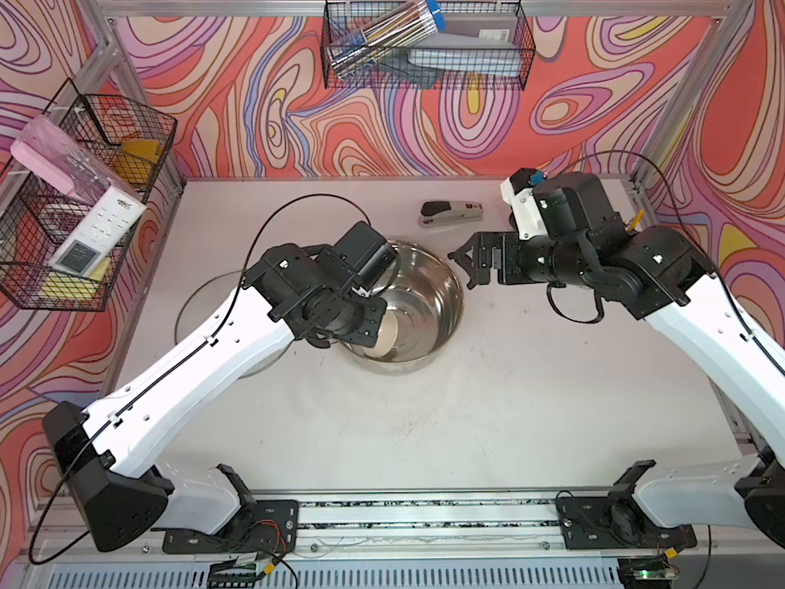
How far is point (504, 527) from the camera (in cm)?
76.1
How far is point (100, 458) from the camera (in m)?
0.388
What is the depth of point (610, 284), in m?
0.465
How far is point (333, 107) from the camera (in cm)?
110.7
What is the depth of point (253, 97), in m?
1.085
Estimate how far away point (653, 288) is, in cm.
43.9
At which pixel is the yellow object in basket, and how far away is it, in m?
(135, 160), 0.790 m
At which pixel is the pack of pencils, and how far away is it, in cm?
(423, 18), 79.1 cm
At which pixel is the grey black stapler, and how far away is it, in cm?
(433, 213), 110.3 cm
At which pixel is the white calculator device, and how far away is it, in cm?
(84, 250), 70.4 cm
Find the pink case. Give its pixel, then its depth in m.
(77, 167), 0.734 m
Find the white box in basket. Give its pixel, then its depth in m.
(480, 43), 0.900 m
